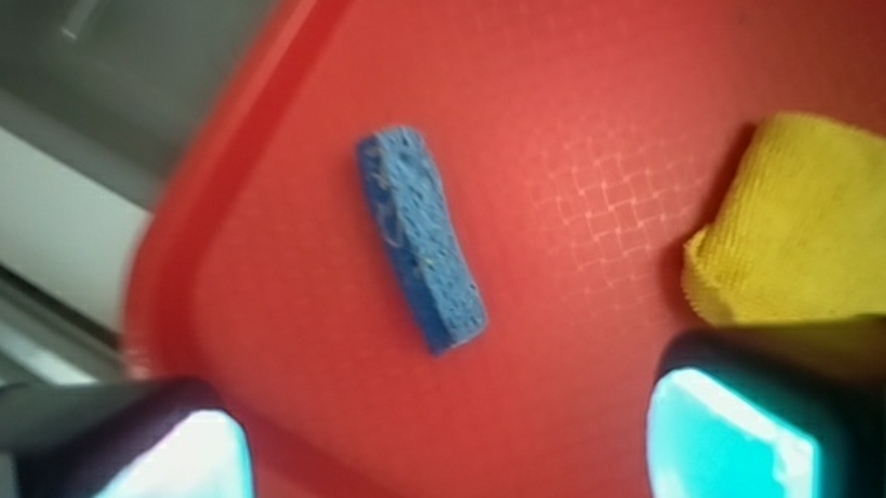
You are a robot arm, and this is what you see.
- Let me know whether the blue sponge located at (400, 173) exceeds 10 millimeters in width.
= yep
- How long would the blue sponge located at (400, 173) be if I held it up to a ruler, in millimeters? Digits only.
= 66
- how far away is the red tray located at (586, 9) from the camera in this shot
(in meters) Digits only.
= 0.191
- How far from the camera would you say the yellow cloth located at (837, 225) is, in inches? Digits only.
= 6.7
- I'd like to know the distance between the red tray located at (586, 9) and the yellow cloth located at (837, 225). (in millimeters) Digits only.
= 111
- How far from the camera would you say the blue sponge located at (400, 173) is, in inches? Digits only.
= 6.3
